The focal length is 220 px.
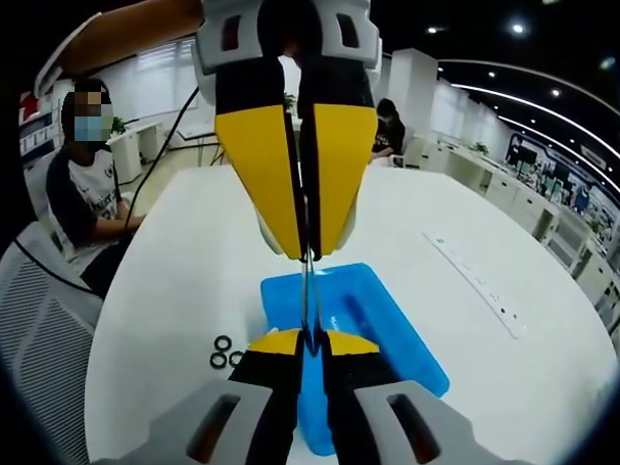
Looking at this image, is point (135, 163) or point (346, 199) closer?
point (346, 199)

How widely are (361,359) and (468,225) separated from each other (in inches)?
22.75

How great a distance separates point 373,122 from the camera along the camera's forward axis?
0.059 m

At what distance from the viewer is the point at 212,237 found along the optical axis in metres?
0.334

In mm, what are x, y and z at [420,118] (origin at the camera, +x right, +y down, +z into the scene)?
(2213, -2325, 3519)

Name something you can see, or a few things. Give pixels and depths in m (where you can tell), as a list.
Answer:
- person [85,188]
- container [371,327]: 0.217 m

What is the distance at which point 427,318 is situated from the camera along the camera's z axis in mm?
234

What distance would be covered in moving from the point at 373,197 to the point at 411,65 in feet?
13.690

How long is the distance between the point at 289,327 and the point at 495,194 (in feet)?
8.787

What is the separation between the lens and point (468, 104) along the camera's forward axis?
386.3cm

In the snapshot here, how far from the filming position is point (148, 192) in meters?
2.117

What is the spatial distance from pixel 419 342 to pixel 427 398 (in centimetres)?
13.2

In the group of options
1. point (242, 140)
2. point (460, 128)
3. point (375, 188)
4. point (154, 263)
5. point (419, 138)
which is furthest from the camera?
point (460, 128)

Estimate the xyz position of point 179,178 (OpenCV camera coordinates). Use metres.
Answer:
(-0.390, -0.161, 0.546)

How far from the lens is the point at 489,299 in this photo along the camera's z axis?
0.256m

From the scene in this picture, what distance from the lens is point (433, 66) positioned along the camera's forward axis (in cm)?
285.4

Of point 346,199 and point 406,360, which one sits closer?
point 346,199

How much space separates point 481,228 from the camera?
1.548ft
